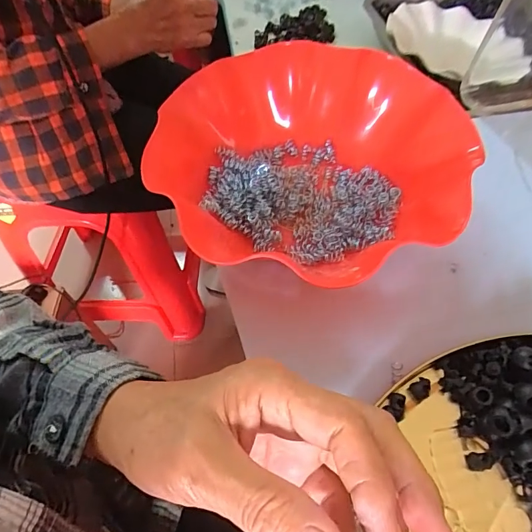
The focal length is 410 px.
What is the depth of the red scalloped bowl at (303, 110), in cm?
33.2
